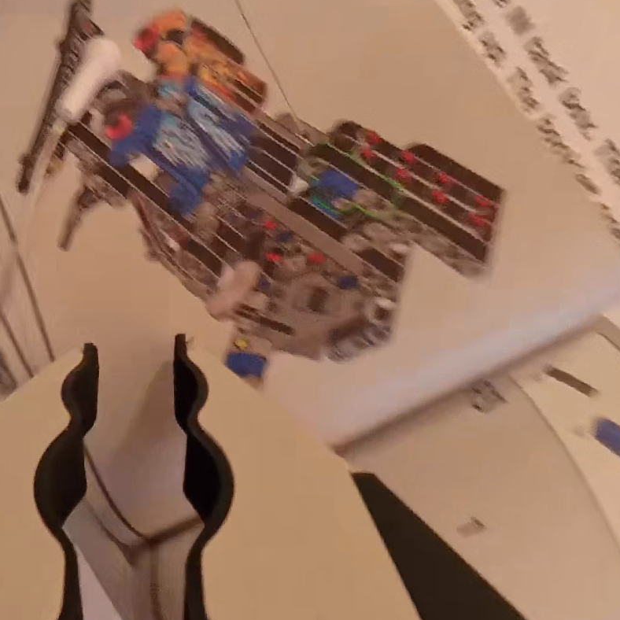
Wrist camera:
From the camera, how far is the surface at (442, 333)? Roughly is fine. 15 centimetres
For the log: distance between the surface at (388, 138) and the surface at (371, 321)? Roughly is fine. 4 centimetres
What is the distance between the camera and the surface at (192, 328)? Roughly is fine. 16 centimetres
